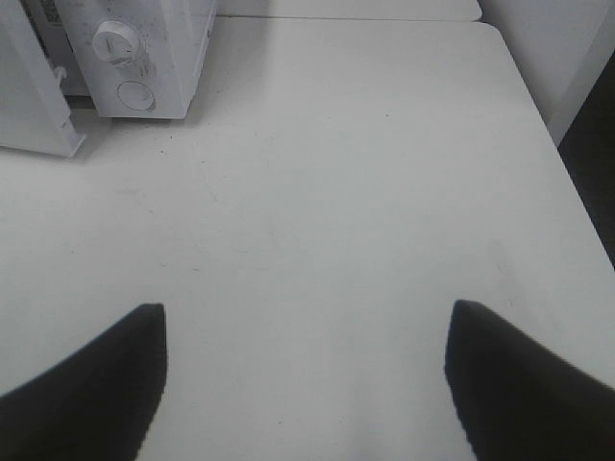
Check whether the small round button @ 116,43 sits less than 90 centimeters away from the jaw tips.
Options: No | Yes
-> Yes
